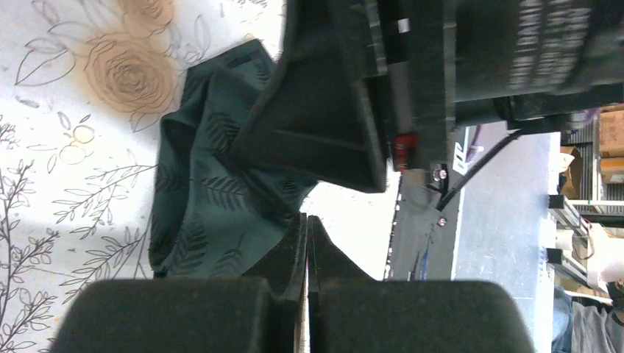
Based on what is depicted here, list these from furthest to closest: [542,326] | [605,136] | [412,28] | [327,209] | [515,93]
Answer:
[605,136] > [542,326] > [327,209] > [515,93] > [412,28]

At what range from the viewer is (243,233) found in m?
0.155

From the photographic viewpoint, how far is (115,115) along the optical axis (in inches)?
6.08

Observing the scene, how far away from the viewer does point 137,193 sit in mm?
159

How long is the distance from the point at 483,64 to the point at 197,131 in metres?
0.130

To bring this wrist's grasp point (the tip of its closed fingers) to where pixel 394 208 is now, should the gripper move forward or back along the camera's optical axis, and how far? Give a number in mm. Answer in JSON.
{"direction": "forward", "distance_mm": 151}

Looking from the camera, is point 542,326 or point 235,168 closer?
point 235,168

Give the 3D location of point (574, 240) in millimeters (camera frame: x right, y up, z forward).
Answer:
(613, -142, 735)

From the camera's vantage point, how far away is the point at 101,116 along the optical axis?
0.493 ft

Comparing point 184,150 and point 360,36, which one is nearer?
point 360,36

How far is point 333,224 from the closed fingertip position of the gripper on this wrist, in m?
0.102

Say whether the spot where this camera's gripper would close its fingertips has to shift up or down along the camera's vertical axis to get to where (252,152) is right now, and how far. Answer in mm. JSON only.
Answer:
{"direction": "up", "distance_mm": 32}

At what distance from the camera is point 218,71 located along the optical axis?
176 millimetres

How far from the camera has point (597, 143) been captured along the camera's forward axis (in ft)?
9.860

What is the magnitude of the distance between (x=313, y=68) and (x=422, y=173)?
0.172 feet

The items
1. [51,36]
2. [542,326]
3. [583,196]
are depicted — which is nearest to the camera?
[51,36]

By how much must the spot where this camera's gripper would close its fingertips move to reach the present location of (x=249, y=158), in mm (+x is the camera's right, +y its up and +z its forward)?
(-29, 29, 5)

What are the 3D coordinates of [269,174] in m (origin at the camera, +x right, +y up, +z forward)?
(-0.023, 0.003, 0.164)

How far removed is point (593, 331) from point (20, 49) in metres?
1.195

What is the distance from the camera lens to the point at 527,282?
0.545m

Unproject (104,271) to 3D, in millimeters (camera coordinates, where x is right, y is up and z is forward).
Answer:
(-99, -44, 149)

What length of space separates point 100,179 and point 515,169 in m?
0.578

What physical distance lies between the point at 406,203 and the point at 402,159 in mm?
203

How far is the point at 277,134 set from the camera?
0.136m

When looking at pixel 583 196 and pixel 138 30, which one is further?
pixel 583 196

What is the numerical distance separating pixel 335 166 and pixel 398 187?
0.186 m

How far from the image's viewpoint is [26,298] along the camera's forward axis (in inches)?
5.15
